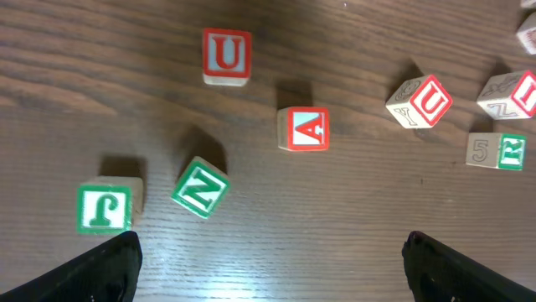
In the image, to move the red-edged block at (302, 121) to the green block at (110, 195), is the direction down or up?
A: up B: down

B

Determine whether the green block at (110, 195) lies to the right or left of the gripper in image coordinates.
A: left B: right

A

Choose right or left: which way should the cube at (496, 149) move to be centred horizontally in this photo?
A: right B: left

B

